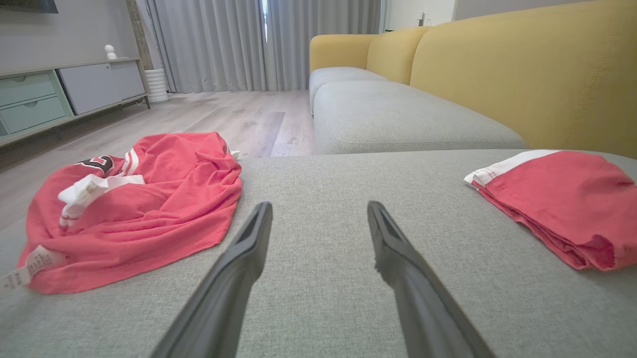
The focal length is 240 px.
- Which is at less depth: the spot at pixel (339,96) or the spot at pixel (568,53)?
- The spot at pixel (568,53)
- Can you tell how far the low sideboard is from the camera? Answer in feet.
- Approximately 5.3 feet
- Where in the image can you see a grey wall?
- (74,30)
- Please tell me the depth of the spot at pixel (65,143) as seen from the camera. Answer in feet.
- Approximately 5.4 feet
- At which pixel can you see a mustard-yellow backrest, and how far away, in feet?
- (522,65), 2.3 feet
